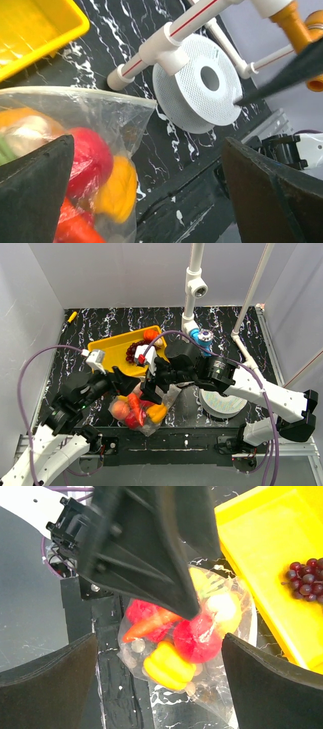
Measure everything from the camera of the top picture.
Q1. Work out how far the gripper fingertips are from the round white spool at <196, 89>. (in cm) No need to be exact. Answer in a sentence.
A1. The distance from the fingertips to the round white spool at <196, 89> is 37 centimeters.

